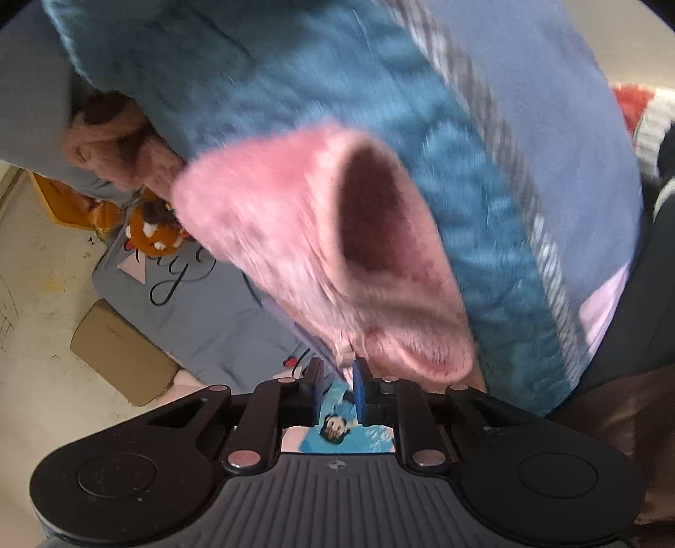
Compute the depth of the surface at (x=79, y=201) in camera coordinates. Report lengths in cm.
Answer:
59.6 cm
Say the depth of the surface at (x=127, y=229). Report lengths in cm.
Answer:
61.7 cm
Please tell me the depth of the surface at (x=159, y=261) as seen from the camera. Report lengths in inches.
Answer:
30.9 in
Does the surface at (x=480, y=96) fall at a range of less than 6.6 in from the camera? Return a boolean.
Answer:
true
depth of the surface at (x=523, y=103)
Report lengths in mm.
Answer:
73 mm
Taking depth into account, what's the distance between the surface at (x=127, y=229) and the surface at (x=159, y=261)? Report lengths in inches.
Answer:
7.1 in
